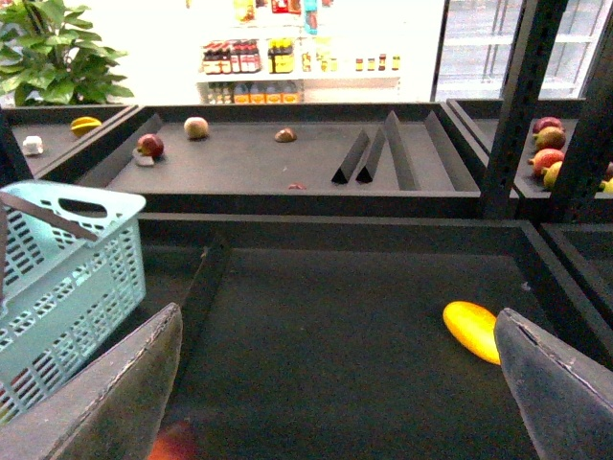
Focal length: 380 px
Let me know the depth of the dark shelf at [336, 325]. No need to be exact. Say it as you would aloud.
six hundred thirty-six millimetres
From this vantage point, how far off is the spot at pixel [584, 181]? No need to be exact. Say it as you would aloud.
seven hundred seven millimetres
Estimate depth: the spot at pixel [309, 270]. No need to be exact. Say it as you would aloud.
seven hundred fifty-six millimetres
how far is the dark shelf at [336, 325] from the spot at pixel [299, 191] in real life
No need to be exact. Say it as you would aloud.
three hundred sixty-two millimetres
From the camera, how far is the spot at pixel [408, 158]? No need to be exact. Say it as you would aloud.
one thousand one hundred thirty-eight millimetres
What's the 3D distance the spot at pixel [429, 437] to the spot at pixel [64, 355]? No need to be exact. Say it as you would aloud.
four hundred eighty-nine millimetres
